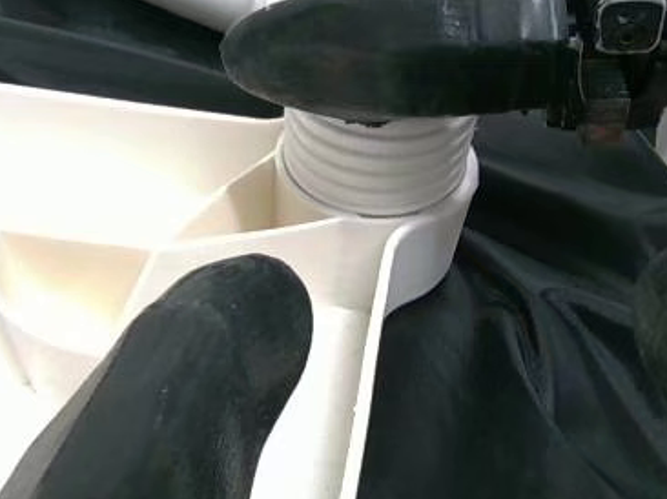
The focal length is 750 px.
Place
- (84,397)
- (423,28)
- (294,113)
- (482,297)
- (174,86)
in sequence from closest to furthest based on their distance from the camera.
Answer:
(84,397), (423,28), (294,113), (482,297), (174,86)

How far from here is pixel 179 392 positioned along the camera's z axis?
0.068m

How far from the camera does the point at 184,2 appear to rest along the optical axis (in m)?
0.271

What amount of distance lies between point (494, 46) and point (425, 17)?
0.52 inches

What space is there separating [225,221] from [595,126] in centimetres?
10.2

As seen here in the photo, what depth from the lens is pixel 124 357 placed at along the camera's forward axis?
2.81 inches

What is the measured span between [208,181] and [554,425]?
4.52 inches

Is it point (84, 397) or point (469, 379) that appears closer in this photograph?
point (84, 397)

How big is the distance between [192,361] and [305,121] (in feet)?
0.341

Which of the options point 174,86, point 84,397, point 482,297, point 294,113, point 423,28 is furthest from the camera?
point 174,86

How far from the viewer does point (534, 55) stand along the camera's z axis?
0.127 m

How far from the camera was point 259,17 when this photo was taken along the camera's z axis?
5.64 inches

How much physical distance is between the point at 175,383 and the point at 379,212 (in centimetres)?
11.4

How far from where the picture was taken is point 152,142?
8.24 inches

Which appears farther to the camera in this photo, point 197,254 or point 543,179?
point 543,179

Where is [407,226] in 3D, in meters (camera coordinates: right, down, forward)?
(0.018, -0.006, 0.179)

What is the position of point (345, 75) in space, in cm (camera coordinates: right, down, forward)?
(0.3, -3.2, 13.5)

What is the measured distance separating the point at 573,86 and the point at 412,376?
0.085 metres

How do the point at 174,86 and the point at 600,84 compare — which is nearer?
the point at 600,84

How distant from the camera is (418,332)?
19.7 centimetres

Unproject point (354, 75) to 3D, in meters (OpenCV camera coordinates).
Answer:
(0.004, -0.032, 0.134)

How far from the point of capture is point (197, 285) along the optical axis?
0.087 m

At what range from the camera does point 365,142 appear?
6.43 inches
